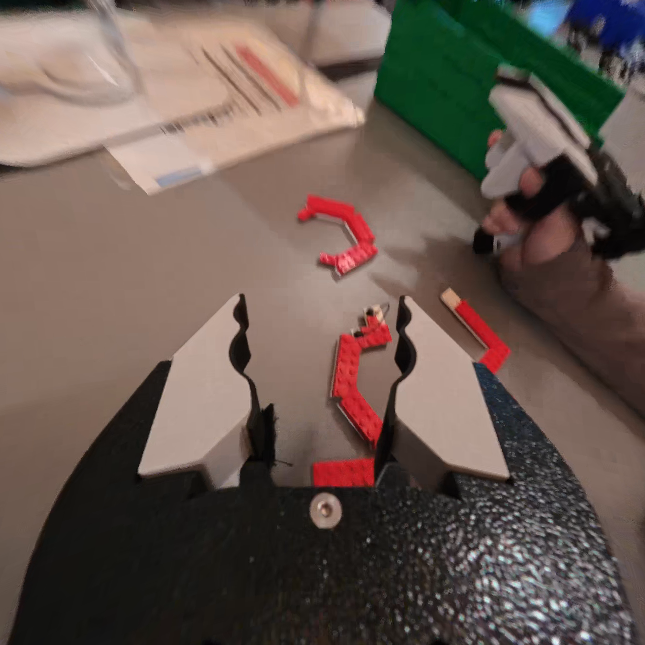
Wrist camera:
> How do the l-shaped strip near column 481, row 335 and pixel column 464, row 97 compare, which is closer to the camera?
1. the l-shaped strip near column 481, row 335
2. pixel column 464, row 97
1
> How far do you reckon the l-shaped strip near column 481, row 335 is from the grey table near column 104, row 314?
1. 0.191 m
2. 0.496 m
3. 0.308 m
3
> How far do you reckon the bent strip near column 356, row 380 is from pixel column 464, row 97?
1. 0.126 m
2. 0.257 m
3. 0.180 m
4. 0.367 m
4
